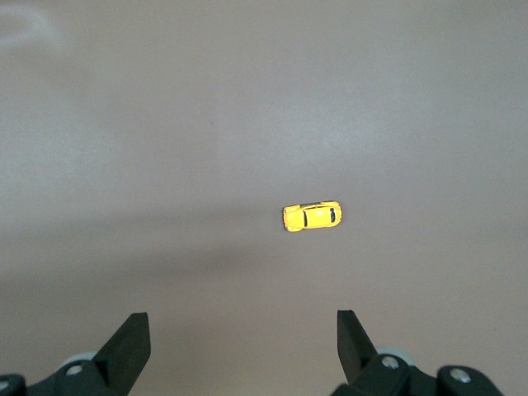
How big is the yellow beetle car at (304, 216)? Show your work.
Real size ≈ 10.5 cm
Endpoints: (284, 219), (341, 212)
Size in pixels = √((341 - 284)² + (219 - 212)²) = 57 px
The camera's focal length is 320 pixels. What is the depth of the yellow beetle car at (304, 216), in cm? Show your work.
Depth = focal length · real size / size in pixels = 320 · 10.5 / 57 = 58.9 cm
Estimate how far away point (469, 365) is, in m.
0.630
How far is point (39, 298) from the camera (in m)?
0.641
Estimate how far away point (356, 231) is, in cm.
60.9
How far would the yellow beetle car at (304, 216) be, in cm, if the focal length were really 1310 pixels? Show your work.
Depth = focal length · real size / size in pixels = 1310 · 10.5 / 57 = 241.3 cm
